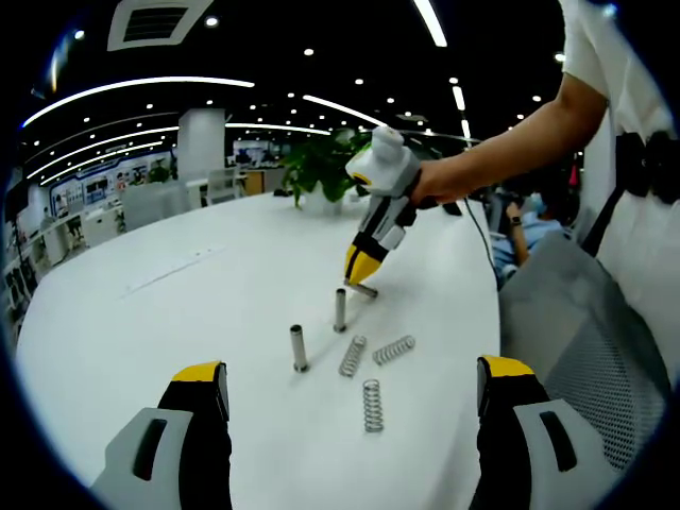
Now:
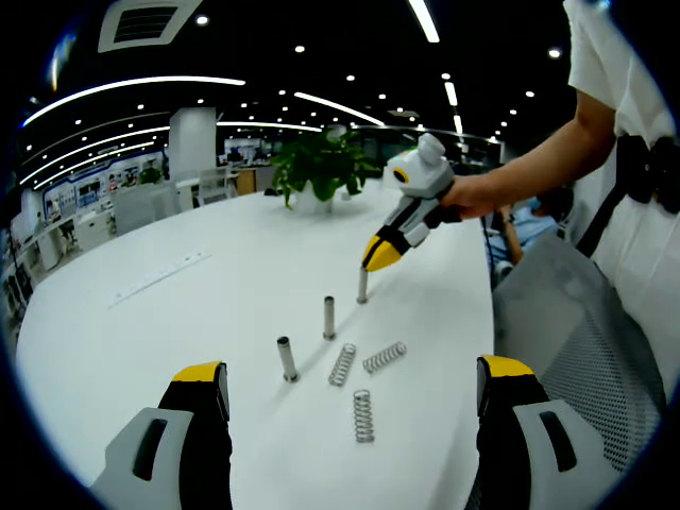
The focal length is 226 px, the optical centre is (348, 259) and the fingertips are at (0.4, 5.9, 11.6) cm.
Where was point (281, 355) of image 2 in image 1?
[292, 344]
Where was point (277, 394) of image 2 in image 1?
[287, 384]
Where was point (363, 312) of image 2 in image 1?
[373, 307]
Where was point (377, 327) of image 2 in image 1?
[386, 321]
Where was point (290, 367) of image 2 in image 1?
[301, 356]
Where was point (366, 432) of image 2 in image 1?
[374, 422]
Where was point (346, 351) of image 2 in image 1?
[356, 342]
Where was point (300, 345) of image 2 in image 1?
[310, 337]
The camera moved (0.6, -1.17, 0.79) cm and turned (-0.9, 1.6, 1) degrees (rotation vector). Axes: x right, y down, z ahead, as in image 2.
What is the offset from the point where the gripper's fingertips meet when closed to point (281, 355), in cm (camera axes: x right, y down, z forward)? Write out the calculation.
Match in image 1: (292, 344)
Lens distortion: too large to triangulate
Depth by eye ≈ 18.6 cm
Right of the camera ≈ -6.2 cm
Down from the camera ≈ 8.7 cm
From the fingertips = (right, down, depth) - fingertips = (-6.2, 8.7, 18.6) - (0.4, 5.9, 11.6) = (-6.6, 2.8, 7.0) cm
Between the fingers? no
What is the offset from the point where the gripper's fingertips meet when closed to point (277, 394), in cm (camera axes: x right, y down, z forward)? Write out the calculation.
Match in image 1: (287, 384)
Lens distortion: too large to triangulate
Depth by eye ≈ 18.7 cm
Right of the camera ≈ -7.0 cm
Down from the camera ≈ 13.4 cm
From the fingertips = (right, down, depth) - fingertips = (-7.0, 13.4, 18.7) - (0.4, 5.9, 11.6) = (-7.4, 7.5, 7.1) cm
Between the fingers? no
